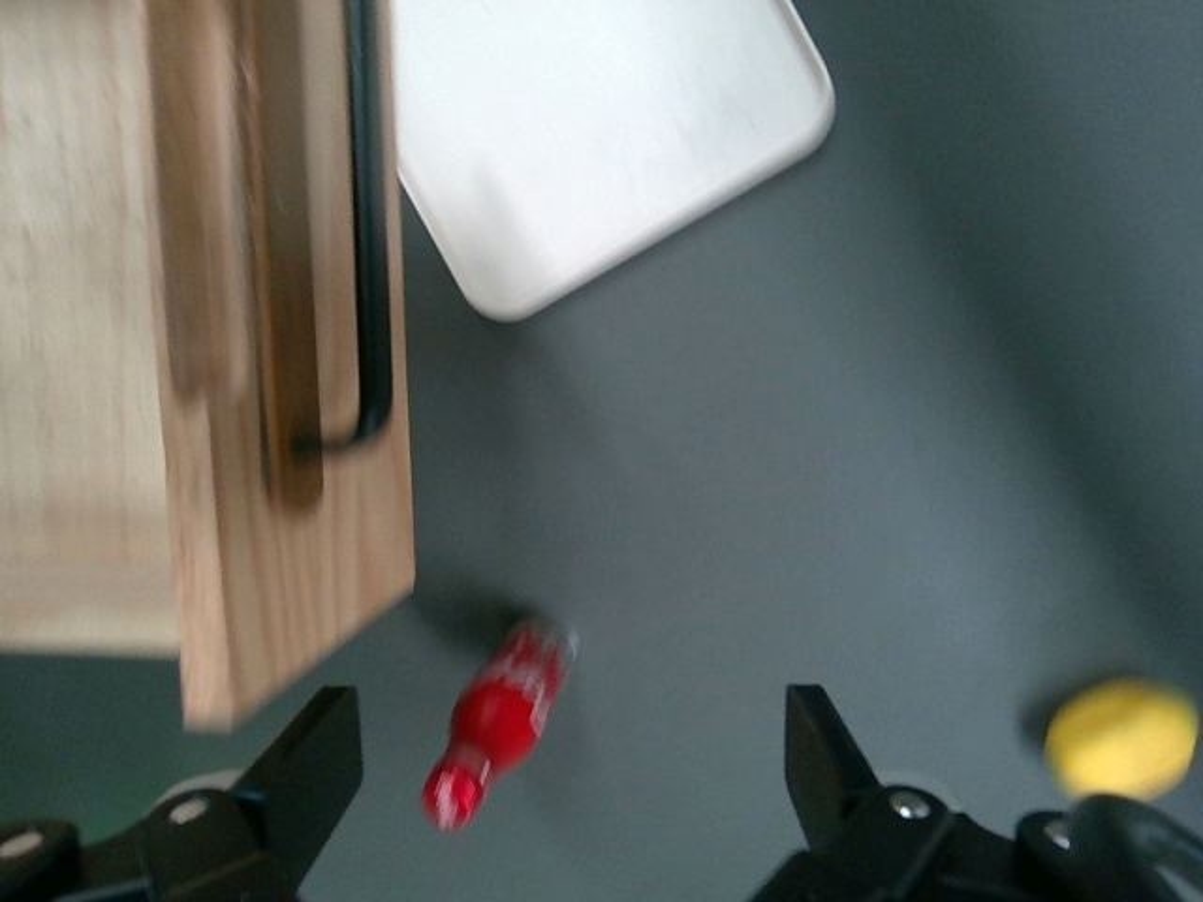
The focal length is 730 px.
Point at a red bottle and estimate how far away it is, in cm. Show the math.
Location: (499, 715)
Edges: (457, 706), (534, 745)
Size in the image = √((534 - 457)² + (745 - 706)²) = 86 px
True size ≈ 4.8 cm
Distance = focal length · true size / size in the image = 730 · 4.8 / 86 = 40.7 cm
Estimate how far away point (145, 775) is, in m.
0.593
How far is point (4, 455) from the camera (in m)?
0.321
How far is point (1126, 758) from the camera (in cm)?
43.2
